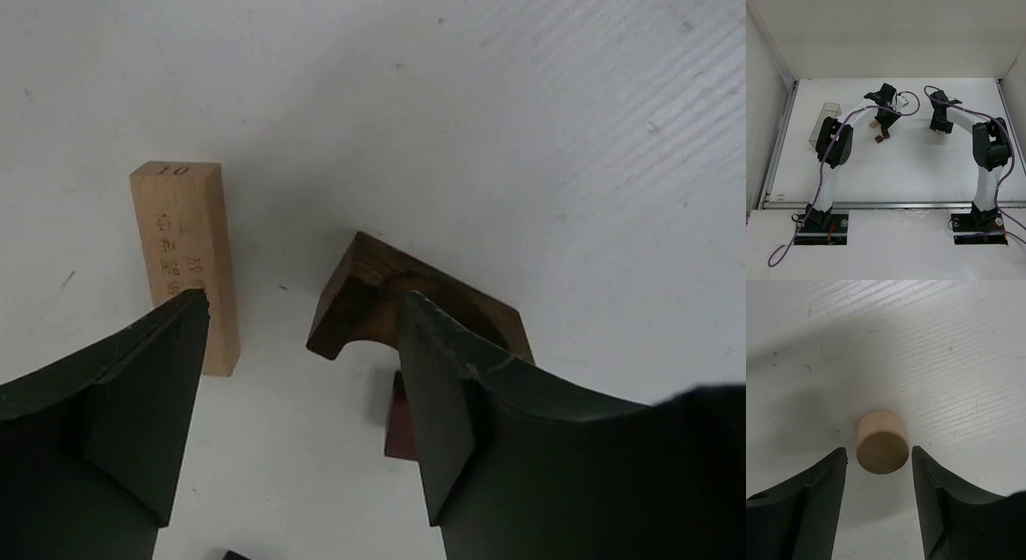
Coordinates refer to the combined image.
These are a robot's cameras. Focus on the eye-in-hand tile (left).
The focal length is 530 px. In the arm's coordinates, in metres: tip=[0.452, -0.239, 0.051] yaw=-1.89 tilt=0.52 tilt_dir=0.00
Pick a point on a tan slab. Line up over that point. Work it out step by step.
Tan slab: at (186, 258)
Going straight down, the gripper lands at: (314, 259)
Error right in the image ≈ -0.038 m
Error up in the image ≈ 0.004 m
Image right, in the arm's axes = (cos(yaw), sin(yaw)) = (cos(-1.89), sin(-1.89)) = (-0.314, -0.949)
Image up, in the arm's axes = (-sin(yaw), cos(yaw)) = (0.949, -0.314)
Move = error right × image right + error up × image up = -0.038 × (-0.314, -0.949) + 0.004 × (0.949, -0.314) = (0.016, 0.035) m
Target = tip + move = (0.452, -0.239) + (0.016, 0.035) = (0.468, -0.204) m
Distance to move = √(0.016² + 0.035²) = 0.038 m
Lined up already (within 0.02 m)? 0.038 ≥ 0.02, so no
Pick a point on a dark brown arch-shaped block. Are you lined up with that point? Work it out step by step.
Dark brown arch-shaped block: at (364, 288)
Going straight down, the gripper lands at: (314, 259)
Error right in the image ≈ 0.018 m
Error up in the image ≈ 0.002 m
Image right, in the arm's axes = (cos(yaw), sin(yaw)) = (cos(-1.89), sin(-1.89)) = (-0.314, -0.949)
Image up, in the arm's axes = (-sin(yaw), cos(yaw)) = (0.949, -0.314)
Move = error right × image right + error up × image up = 0.018 × (-0.314, -0.949) + 0.002 × (0.949, -0.314) = (-0.004, -0.018) m
Target = tip + move = (0.452, -0.239) + (-0.004, -0.018) = (0.448, -0.257) m
Distance to move = √((-0.004)² + (-0.018)²) = 0.018 m
Lined up (within 0.02 m)? 0.018 < 0.02, so yes
